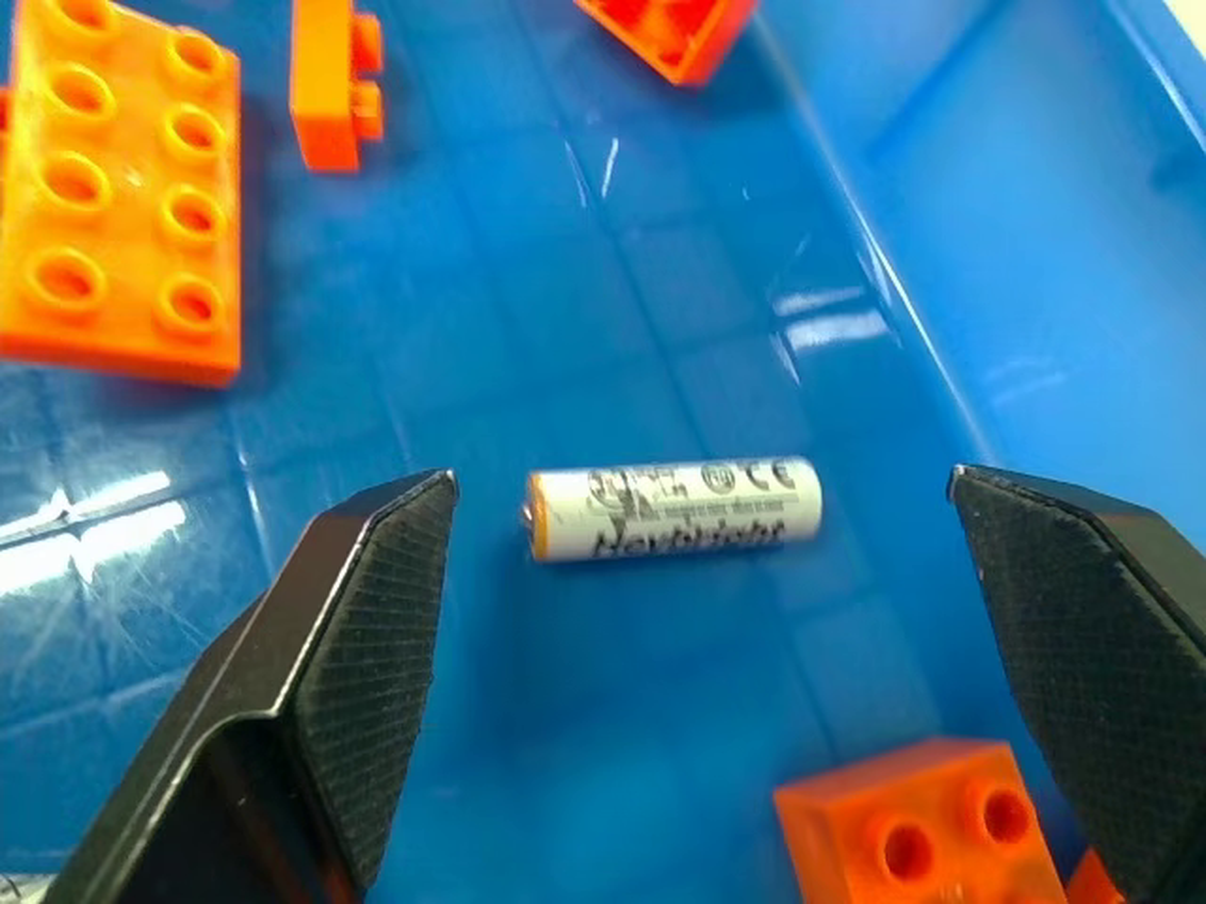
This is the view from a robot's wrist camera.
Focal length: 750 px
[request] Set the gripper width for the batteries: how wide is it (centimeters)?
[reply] 1.4 cm.
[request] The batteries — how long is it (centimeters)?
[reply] 4.9 cm.
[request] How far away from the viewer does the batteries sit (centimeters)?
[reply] 11.4 cm.
